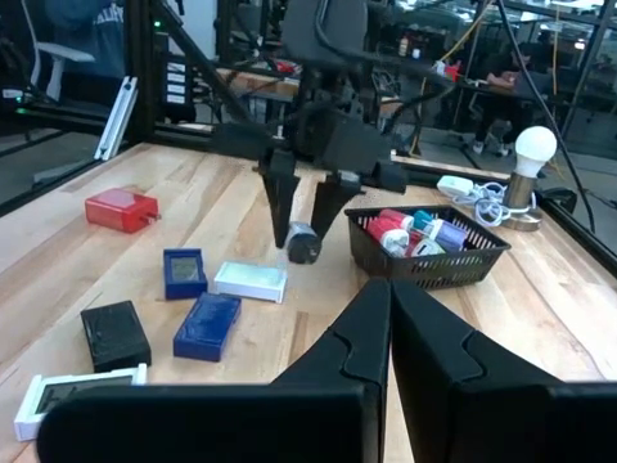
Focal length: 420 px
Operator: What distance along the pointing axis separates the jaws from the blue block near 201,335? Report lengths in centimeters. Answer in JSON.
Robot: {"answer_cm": 16.4}
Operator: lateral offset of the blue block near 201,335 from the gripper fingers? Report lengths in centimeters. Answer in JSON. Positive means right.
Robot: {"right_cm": -12.7}
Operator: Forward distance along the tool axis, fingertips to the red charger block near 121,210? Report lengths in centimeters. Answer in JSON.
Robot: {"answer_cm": 32.1}
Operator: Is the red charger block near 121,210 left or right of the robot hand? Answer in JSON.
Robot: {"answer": "left"}
